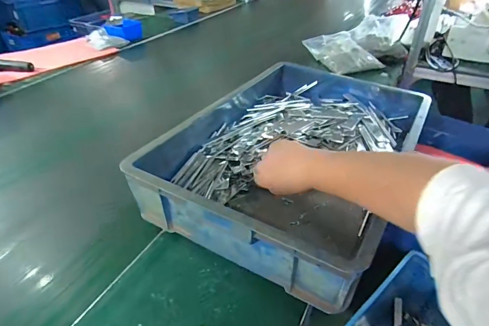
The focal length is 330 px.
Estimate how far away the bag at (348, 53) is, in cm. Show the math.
Endpoints: (302, 41), (384, 66)
True size ~ 34.7 cm
Apparent size = sqrt((384 - 302)**2 + (66 - 41)**2) = 86 px
Depth = focal length * true size / apparent size = 330 * 34.7 / 86 = 133.2 cm
